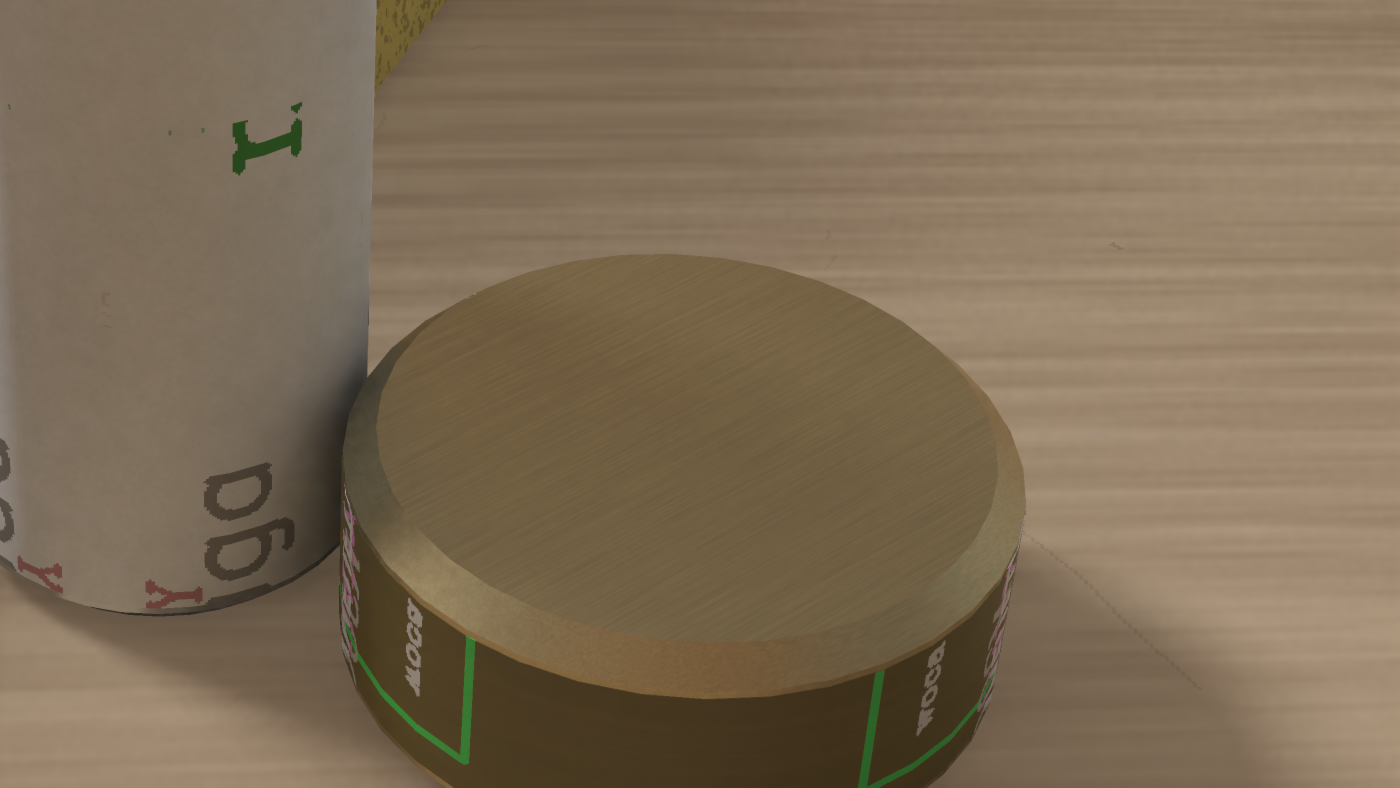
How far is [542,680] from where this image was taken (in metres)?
0.38

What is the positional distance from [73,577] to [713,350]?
0.282 feet

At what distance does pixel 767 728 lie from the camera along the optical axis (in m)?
0.38

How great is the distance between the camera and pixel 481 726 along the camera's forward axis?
392 mm

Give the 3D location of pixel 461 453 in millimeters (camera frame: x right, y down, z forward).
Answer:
(-29, 7, 404)

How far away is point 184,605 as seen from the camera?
1.385 feet

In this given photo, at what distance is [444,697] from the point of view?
393mm

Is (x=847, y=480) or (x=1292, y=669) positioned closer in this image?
(x=847, y=480)

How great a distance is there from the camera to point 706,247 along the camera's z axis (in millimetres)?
504

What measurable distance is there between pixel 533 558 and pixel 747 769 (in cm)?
3.5

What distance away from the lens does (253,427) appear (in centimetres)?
40.9

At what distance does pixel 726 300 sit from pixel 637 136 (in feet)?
0.32

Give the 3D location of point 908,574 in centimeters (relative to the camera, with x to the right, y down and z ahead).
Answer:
(2.5, 2.1, 39.2)

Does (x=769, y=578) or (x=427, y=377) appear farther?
(x=427, y=377)

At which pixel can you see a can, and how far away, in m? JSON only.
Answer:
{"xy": [675, 535], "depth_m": 0.395}

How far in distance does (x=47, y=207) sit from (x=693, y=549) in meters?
0.09

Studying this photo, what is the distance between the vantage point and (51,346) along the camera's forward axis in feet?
1.31

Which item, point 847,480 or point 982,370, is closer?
point 847,480
